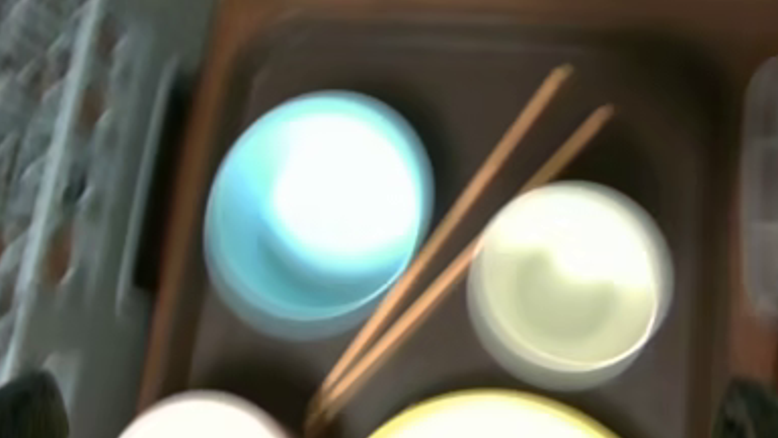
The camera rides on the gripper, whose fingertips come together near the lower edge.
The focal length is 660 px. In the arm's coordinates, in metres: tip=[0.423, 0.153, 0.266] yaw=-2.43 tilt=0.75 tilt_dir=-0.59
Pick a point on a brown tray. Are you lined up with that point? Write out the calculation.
Brown tray: pixel (456, 74)
Where the gripper would land if lowered straight down: (507, 401)
Error right in the picture ≈ -0.022 m
Error up in the picture ≈ 0.191 m
Picture right, in the arm's axes = (cos(yaw), sin(yaw)) = (cos(-2.43), sin(-2.43)) = (-0.757, -0.653)
Picture up, in the arm's axes = (-sin(yaw), cos(yaw)) = (0.653, -0.757)
Move = error right × picture right + error up × picture up = -0.022 × (-0.757, -0.653) + 0.191 × (0.653, -0.757) = (0.141, -0.130) m
Target = tip + move = (0.423, 0.153) + (0.141, -0.130) = (0.564, 0.023) m
Length of the move = √(0.141² + (-0.130)²) = 0.192 m
Lined up (within 0.02 m)? 0.192 ≥ 0.02, so no
